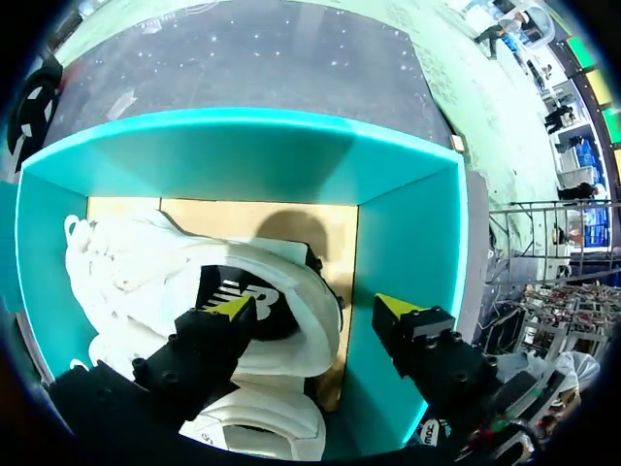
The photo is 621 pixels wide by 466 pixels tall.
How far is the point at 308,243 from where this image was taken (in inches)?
7.87

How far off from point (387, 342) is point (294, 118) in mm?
102

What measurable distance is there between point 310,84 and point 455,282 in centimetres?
127.4

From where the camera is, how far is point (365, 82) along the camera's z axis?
1103 mm

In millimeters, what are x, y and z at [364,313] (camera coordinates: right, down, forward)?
(47, 86, 181)

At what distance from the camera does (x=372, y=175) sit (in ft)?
0.378

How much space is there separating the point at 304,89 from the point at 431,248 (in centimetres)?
121.2

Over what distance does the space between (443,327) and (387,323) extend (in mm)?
29

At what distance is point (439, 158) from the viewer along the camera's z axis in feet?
0.269

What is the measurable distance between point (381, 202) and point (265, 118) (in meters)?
0.123

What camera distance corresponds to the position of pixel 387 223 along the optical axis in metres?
0.152

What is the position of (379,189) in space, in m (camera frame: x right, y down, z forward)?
(0.048, -0.025, 0.146)

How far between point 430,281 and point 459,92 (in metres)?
2.223

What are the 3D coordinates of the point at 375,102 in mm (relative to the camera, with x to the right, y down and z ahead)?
(379, -767, 1104)

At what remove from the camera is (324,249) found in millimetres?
204

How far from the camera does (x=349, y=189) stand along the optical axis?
14.8 centimetres

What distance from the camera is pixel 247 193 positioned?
0.161m

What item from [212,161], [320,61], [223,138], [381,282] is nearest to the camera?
[223,138]

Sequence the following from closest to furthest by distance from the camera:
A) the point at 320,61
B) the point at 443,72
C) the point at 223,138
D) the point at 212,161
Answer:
the point at 223,138 → the point at 212,161 → the point at 320,61 → the point at 443,72

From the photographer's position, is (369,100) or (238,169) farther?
(369,100)

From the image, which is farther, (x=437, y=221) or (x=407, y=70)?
(x=407, y=70)

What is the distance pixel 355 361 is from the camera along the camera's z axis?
0.604ft

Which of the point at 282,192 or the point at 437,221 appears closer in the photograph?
the point at 437,221
